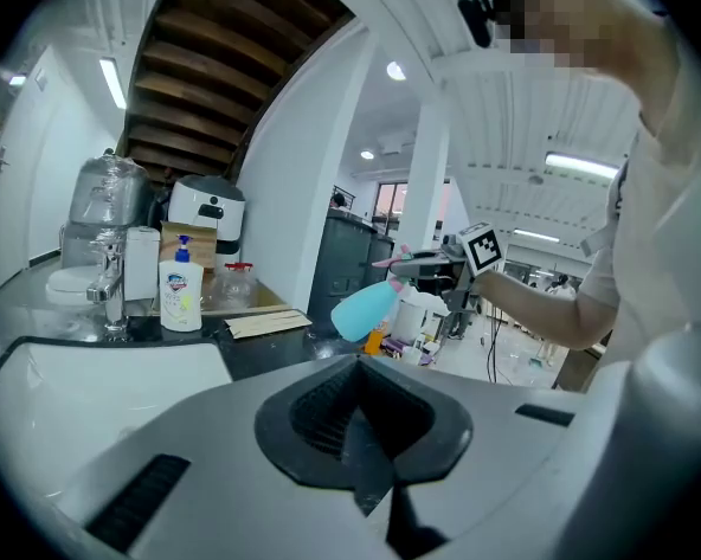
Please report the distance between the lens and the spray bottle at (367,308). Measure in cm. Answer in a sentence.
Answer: The distance from the camera to the spray bottle at (367,308) is 32.6 centimeters.
